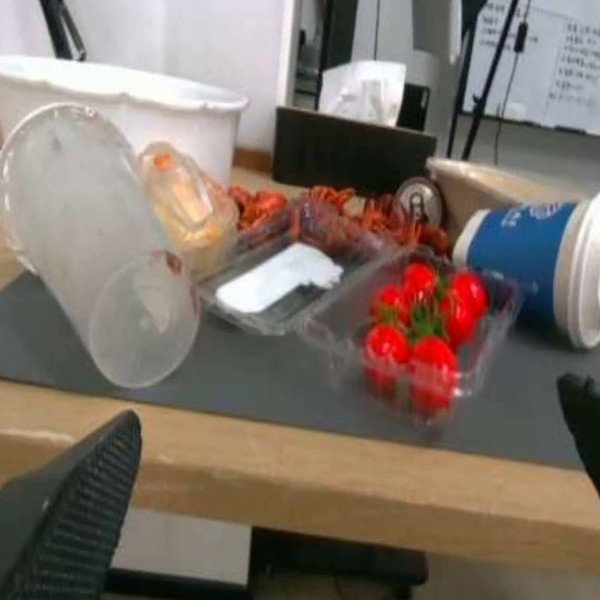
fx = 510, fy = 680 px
For a 4.1cm opening, is the plastic cup at [77, 218] narrow enough? Answer yes or no.
Answer: No.
How far is the plastic cup at [77, 218] from me, looking through this camera? Round it. Reply in plain English.
Answer: Its depth is about 24cm.
